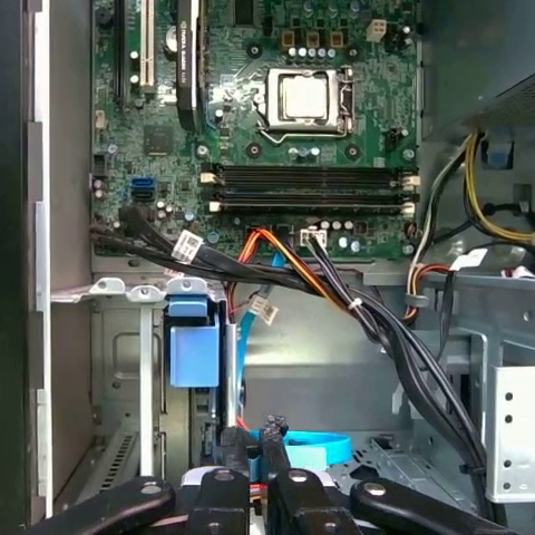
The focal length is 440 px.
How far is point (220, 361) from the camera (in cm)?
20.3
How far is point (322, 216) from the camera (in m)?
0.327
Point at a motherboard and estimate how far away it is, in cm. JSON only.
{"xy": [250, 114], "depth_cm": 33.1}
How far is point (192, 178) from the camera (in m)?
0.330
